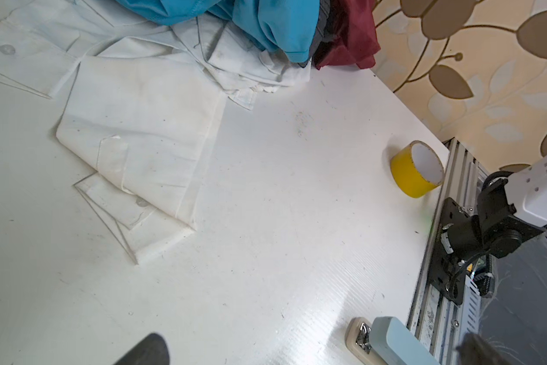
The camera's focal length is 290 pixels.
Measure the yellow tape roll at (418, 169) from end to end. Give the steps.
Real size ≈ 9.7 cm
Edge pixels: (396, 184), (437, 155)
Apparent size = √((437 − 396)² + (184 − 155)²) = 50 px
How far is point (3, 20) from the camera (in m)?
0.310
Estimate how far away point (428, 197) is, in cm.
56.7
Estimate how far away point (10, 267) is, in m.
0.235
